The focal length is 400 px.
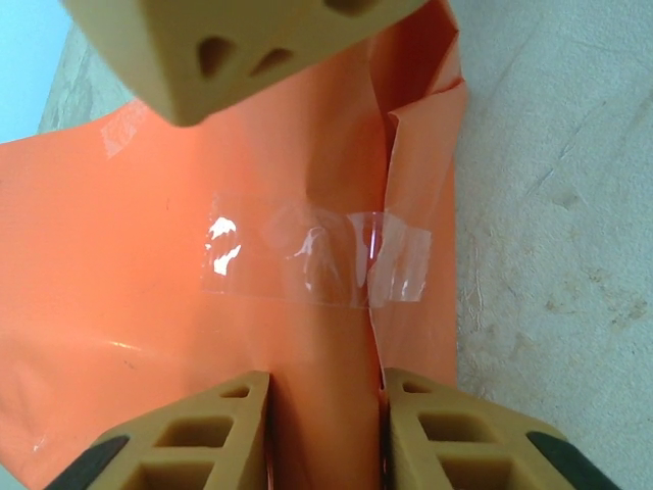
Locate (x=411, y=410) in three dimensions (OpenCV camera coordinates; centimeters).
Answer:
(1.6, 3.0, 7.1)

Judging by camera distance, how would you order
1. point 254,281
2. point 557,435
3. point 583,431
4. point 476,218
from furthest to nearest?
1. point 476,218
2. point 583,431
3. point 254,281
4. point 557,435

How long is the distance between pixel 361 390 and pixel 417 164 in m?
0.05

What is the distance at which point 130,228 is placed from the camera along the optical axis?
5.07 inches

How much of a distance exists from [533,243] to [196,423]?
112mm

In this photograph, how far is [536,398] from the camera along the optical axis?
0.12m

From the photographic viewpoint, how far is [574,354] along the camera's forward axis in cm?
11.7

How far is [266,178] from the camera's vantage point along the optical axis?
0.289ft

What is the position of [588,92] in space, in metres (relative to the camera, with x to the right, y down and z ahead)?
(0.085, -0.048, 0.126)

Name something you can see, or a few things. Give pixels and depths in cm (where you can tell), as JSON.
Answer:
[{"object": "paper", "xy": [153, 255], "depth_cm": 12.0}, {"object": "clear tape strip", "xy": [316, 260]}]

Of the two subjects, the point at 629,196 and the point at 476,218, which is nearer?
the point at 629,196

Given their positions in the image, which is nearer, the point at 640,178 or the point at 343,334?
the point at 343,334

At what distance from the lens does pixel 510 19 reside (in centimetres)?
14.5

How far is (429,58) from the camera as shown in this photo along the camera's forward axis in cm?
9.9

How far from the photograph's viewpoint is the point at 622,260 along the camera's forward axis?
0.373 feet

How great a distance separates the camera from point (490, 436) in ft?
0.21

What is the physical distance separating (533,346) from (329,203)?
0.287ft

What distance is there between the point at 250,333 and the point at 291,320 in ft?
0.06
